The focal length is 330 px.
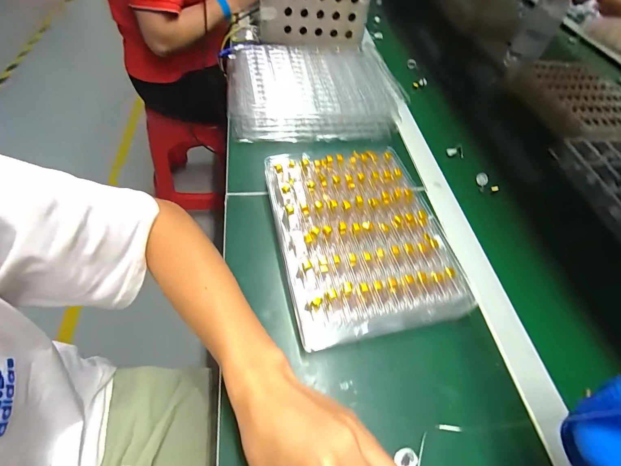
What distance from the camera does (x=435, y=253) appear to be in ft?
1.268

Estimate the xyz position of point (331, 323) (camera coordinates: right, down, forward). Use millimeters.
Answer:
(21, 93, 334)

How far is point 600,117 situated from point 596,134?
0.068 m

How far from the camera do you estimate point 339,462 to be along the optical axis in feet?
0.686

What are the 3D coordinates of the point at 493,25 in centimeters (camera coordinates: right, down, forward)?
(62.4, -70.8, 111.8)

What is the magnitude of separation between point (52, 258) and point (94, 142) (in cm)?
112.8

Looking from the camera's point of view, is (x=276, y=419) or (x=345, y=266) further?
(x=345, y=266)

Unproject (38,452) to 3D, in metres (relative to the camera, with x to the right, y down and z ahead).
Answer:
(-0.248, 0.201, 0.299)

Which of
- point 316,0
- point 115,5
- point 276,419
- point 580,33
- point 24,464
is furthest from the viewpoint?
point 580,33

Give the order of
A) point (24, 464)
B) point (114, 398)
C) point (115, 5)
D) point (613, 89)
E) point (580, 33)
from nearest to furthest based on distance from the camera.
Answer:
point (24, 464) → point (114, 398) → point (613, 89) → point (115, 5) → point (580, 33)

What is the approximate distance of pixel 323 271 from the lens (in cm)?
35.9

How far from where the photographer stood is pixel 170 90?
1.001m

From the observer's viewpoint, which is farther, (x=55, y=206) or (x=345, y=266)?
(x=345, y=266)

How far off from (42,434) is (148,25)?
0.791 m

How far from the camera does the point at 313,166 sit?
1.515 ft

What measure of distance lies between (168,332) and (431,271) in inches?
17.44

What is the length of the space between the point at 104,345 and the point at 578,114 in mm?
919

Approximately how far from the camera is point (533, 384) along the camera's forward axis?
0.332 metres

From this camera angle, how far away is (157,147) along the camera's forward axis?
114.1 centimetres

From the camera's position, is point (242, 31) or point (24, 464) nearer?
point (24, 464)

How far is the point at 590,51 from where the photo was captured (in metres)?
0.966

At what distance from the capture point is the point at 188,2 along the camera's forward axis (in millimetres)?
778

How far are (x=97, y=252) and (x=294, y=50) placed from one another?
19.47 inches
